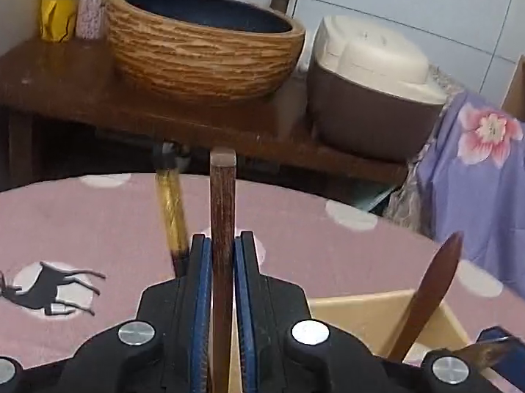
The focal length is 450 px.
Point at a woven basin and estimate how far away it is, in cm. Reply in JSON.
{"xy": [191, 45], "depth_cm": 69.2}
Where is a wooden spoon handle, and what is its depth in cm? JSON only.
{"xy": [440, 273], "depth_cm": 20.1}
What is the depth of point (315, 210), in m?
0.552
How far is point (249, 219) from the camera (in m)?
0.509
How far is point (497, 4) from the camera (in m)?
1.041
